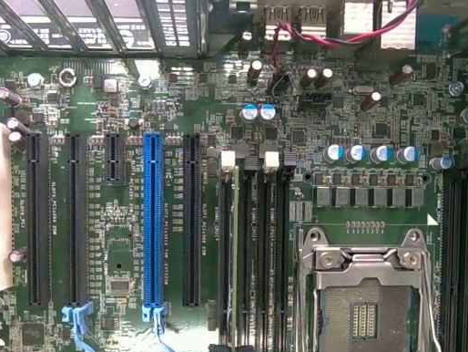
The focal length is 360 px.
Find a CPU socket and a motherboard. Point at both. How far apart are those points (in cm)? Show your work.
CPU socket: pixel (374, 346), depth ≈ 19.8 cm
Motherboard: pixel (136, 223), depth ≈ 19.6 cm
Gap across the image ≈ 14.9 cm
Depth gap = 19.8 - 19.6 = 0.2 cm
Total distance = √(gap across the image² + depth gap²) = √(14.9² + 0.2²) = 14.9 cm
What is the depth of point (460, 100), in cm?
19.8
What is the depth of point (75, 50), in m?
0.186
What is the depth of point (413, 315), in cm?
19.9
